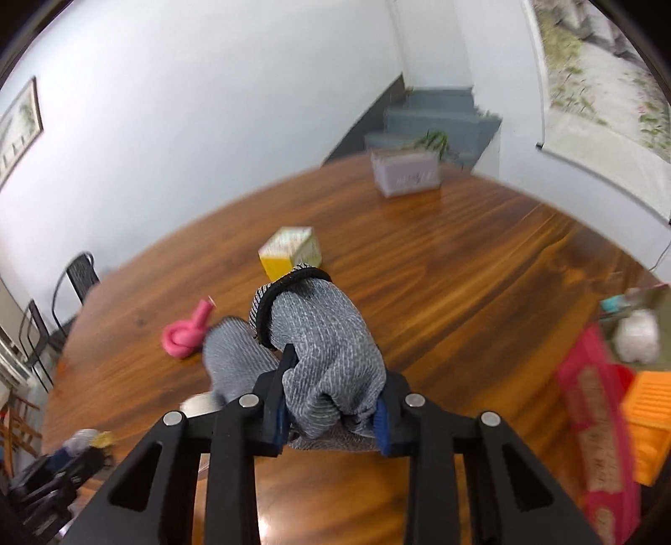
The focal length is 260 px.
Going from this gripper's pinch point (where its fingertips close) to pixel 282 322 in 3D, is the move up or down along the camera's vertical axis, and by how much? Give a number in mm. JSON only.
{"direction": "up", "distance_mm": 21}

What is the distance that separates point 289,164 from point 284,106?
1.428ft

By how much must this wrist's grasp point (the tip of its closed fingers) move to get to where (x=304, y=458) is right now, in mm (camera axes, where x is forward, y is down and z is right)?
(19, 83, -19)

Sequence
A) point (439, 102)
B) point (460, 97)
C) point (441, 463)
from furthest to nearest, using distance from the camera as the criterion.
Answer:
point (439, 102) > point (460, 97) > point (441, 463)

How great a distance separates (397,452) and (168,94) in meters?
1.90

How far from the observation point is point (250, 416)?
0.07 meters

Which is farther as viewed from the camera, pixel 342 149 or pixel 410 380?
pixel 342 149

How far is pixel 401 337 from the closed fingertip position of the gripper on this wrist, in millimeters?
97

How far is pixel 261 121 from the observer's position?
4.591ft

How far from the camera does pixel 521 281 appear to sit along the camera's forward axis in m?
0.21

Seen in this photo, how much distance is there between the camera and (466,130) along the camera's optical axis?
1029mm

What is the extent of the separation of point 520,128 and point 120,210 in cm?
251.4

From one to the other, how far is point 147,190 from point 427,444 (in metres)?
1.95

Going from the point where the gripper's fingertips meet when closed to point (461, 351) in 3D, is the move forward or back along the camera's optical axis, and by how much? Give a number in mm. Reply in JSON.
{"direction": "forward", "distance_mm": 51}

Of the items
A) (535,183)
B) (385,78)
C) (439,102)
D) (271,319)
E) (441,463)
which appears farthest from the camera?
(385,78)

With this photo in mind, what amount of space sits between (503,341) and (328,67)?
1.91 m

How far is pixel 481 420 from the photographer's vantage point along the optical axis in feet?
0.20

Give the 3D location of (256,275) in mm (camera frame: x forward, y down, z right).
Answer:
(329, -14, -95)

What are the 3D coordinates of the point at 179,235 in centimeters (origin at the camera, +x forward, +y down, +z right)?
(54.5, -12.5, -36.6)

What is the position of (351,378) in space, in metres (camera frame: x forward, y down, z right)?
(0.083, 0.031, 0.007)

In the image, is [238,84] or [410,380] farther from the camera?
[238,84]

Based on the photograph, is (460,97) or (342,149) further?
(342,149)

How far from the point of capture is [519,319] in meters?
0.18

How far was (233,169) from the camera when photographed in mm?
1534

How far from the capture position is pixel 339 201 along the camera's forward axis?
1.440 feet

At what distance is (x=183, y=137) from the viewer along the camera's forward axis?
1.26m

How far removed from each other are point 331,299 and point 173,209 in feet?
6.11
